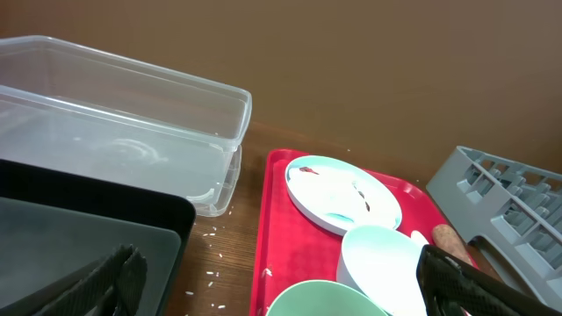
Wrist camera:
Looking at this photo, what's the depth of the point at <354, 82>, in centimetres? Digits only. 57.8
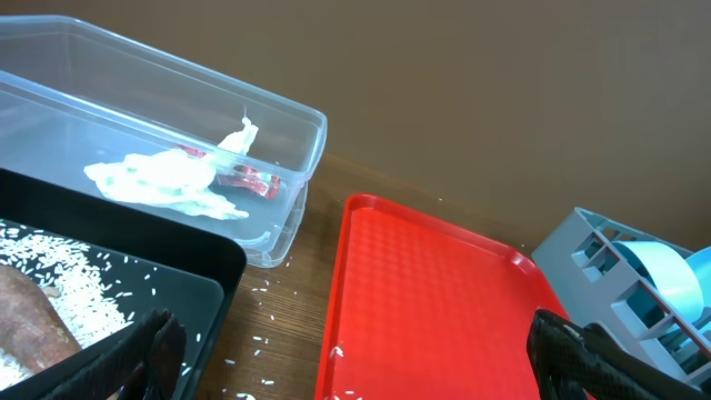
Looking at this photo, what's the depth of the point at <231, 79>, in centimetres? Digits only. 42.1
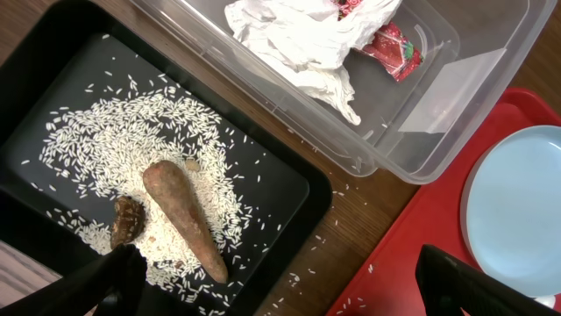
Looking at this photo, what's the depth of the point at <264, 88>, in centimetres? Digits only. 26.6
